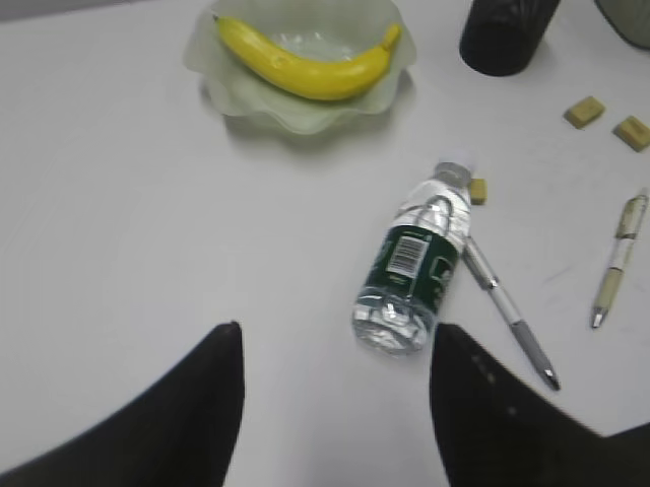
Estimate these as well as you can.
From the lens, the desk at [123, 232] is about 17.0 inches away.
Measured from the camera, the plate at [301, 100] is 19.9 inches away.
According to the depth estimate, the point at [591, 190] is 18.0 inches from the camera.
